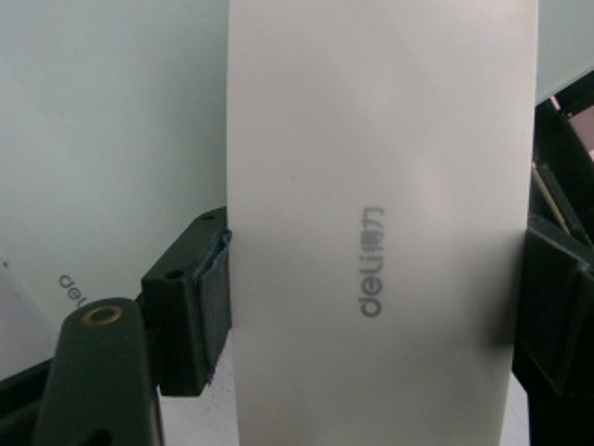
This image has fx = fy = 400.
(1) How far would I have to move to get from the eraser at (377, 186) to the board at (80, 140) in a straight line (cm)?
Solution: Around 8.5 cm, point to point.
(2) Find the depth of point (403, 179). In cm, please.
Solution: 8.3 cm from the camera.
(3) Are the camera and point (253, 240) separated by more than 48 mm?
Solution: yes
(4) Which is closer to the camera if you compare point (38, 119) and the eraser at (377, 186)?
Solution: That's the eraser at (377, 186).
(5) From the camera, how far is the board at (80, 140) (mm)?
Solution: I'd say 117 mm.
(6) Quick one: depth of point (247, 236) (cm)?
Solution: Approximately 8.8 cm.
